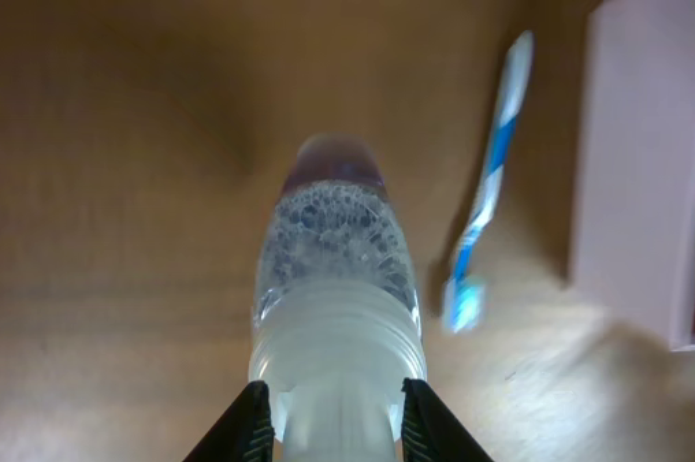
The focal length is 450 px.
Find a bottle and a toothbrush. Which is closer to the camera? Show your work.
Bottle: at (335, 309), depth ≈ 9.9 cm
Toothbrush: at (467, 287), depth ≈ 29.7 cm
Depths: 9.9 < 29.7
Answer: bottle
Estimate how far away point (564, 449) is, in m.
0.35
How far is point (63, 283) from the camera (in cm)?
27.9
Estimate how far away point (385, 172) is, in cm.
28.6
